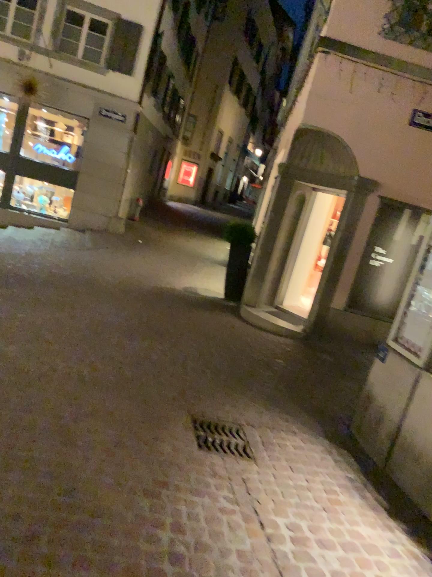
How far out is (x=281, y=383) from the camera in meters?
4.55

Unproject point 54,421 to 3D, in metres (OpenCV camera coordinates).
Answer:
(-0.93, 0.80, 2.77)

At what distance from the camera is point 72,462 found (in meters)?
2.40

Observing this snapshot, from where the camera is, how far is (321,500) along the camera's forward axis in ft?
8.85

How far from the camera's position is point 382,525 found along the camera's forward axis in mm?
2588

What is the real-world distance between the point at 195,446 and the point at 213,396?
3.11ft

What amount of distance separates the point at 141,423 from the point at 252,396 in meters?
1.30

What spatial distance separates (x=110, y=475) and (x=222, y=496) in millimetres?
590

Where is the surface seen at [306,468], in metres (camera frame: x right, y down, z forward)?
(0.58, 1.19, 3.05)

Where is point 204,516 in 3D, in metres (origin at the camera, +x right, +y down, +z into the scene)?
(-0.05, 1.10, 2.26)

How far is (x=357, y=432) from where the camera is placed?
3.71 meters

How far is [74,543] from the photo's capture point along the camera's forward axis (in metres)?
1.84

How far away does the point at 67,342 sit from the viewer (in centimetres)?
425

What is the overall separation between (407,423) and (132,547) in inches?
81.2

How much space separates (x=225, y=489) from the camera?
256 centimetres

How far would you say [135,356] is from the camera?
4.34 m
